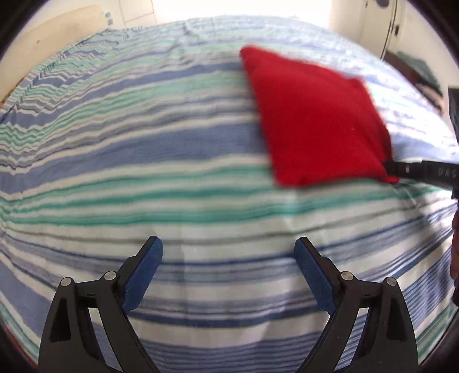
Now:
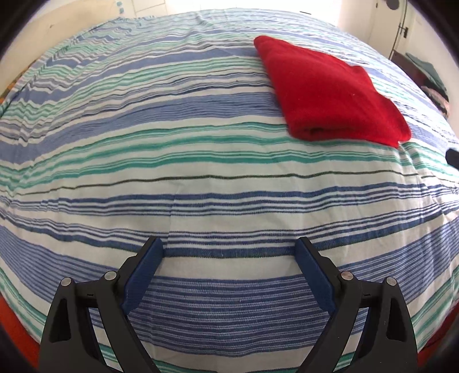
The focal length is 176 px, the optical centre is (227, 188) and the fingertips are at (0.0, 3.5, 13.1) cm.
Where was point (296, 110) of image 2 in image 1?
[283, 153]
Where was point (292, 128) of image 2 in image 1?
[277, 179]
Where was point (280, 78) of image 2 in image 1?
[267, 107]
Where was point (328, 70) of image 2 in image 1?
[322, 89]
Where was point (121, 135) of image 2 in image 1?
[95, 182]
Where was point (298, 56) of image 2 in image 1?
[288, 73]
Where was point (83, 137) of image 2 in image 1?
[63, 176]
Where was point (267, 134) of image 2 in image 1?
[248, 182]
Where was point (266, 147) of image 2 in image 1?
[246, 201]
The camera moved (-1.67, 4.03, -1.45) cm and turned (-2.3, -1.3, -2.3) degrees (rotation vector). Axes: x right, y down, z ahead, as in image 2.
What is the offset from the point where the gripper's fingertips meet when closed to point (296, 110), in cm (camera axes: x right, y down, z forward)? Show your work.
Same point in image 1: (283, 153)
Lens distortion: too large to triangulate
Estimated depth ≈ 15.9 cm
Right of the camera ≈ 7.1 cm
Down from the camera ≈ -8.0 cm
From the fingertips = (right, down, depth) - fingertips = (7.1, -8.0, 15.9) - (0.0, 3.5, 13.1) = (7.1, -11.5, 2.8) cm
Between the fingers? no
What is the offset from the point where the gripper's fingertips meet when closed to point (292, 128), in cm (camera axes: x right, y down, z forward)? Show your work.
Same point in image 1: (277, 179)
Lens distortion: too large to triangulate
Estimated depth ≈ 15.3 cm
Right of the camera ≈ 6.1 cm
Down from the camera ≈ -5.6 cm
From the fingertips = (right, down, depth) - fingertips = (6.1, -5.6, 15.3) - (0.0, 3.5, 13.1) = (6.1, -9.1, 2.2) cm
Between the fingers? no
